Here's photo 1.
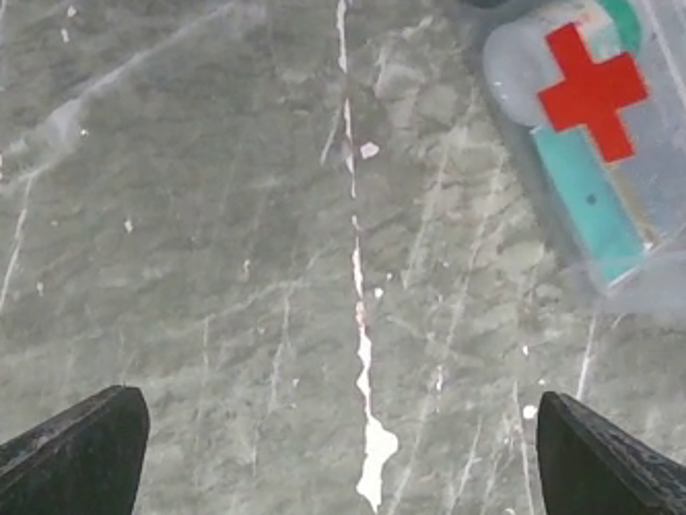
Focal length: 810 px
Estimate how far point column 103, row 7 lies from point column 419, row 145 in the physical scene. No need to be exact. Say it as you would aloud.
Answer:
fourteen centimetres
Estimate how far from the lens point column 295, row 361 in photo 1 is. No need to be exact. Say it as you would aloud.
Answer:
thirty-two centimetres
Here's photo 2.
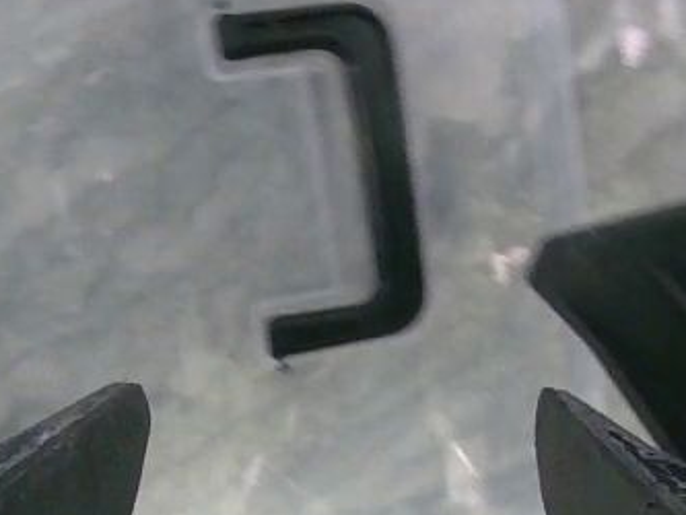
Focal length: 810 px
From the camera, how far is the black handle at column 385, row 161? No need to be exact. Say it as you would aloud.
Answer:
nineteen centimetres
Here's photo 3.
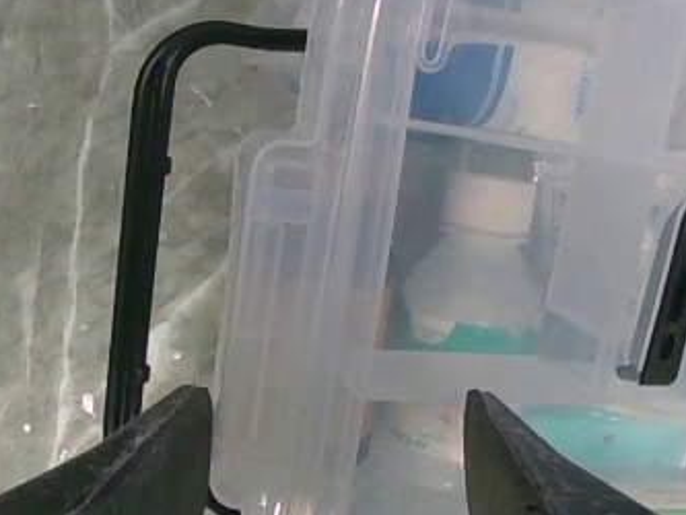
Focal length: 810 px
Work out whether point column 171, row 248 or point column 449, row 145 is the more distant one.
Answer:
point column 171, row 248
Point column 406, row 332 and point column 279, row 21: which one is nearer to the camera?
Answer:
point column 406, row 332
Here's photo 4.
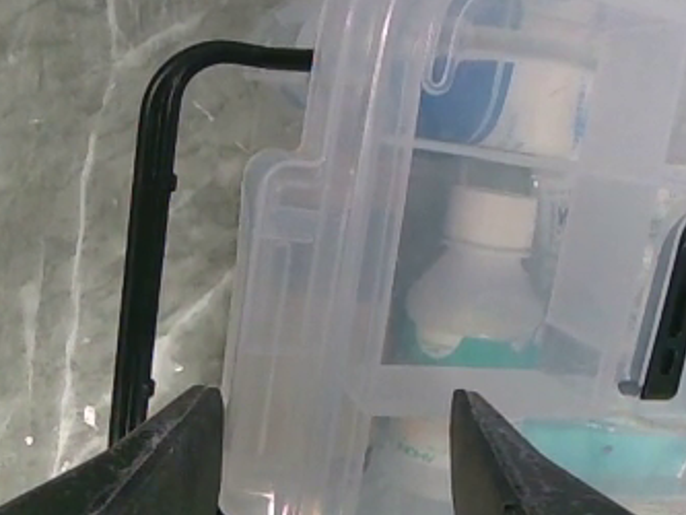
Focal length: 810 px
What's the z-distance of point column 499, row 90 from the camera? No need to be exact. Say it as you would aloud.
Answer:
fourteen centimetres
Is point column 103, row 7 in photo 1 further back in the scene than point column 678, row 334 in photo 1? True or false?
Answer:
false
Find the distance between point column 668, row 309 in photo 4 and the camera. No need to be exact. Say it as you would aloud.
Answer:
sixteen centimetres
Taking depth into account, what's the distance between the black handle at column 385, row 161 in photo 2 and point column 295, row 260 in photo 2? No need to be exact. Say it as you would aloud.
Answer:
four centimetres
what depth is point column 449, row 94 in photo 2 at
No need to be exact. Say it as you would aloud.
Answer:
twenty-two centimetres
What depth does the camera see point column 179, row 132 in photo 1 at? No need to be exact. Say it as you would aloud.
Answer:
thirty-one centimetres
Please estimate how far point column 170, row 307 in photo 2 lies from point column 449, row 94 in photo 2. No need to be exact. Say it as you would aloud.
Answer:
nine centimetres
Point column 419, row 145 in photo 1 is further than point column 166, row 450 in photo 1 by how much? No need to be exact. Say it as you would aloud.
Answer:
six centimetres
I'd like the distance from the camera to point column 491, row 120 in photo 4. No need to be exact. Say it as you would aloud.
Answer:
fourteen centimetres
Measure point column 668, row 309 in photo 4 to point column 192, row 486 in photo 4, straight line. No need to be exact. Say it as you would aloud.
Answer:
ten centimetres
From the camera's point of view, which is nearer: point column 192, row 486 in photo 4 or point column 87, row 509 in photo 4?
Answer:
point column 87, row 509 in photo 4
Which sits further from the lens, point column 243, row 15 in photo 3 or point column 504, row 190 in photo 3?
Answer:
point column 243, row 15 in photo 3
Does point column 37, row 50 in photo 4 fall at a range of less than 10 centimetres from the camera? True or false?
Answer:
false
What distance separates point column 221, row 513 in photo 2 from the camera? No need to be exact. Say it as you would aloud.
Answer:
twenty-one centimetres
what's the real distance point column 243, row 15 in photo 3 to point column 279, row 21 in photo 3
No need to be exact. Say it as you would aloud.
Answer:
one centimetre
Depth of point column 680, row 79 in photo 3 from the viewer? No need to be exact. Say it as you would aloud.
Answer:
fifteen centimetres
